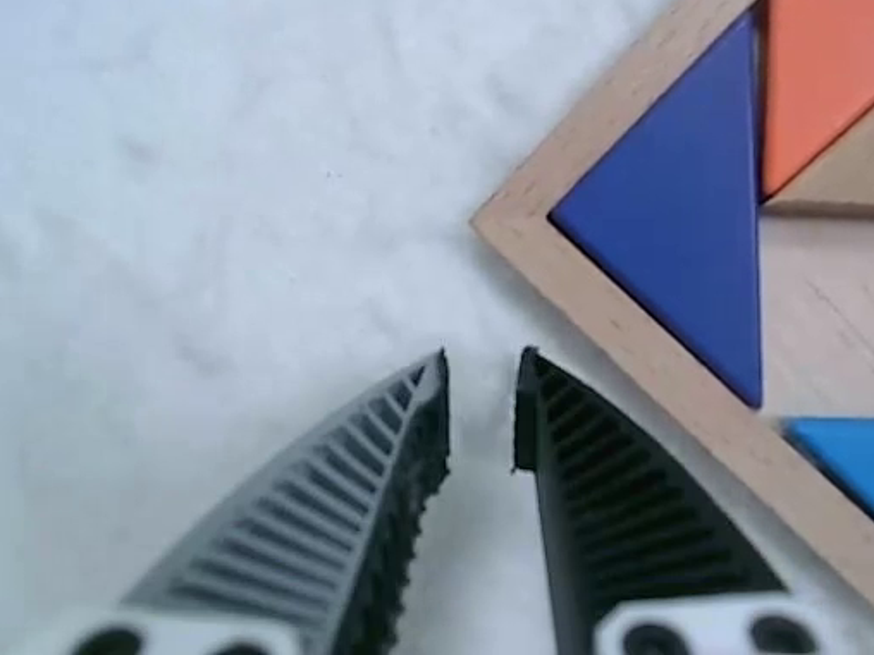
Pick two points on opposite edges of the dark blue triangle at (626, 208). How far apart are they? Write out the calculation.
True size ≈ 3.3 cm
Endpoints: (553, 209), (757, 208)
Size in pixels = √((757 − 553)² + (209 − 208)²) = 204 px
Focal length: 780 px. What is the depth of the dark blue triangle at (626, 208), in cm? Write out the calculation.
Depth = focal length × true size / size in pixels = 780 × 3.3 / 204 = 12.6 cm
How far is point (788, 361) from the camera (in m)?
0.13
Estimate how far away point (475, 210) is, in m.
0.14
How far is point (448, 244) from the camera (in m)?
0.14
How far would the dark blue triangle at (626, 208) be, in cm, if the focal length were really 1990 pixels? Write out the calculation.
Depth = focal length × true size / size in pixels = 1990 × 3.3 / 204 = 32.2 cm
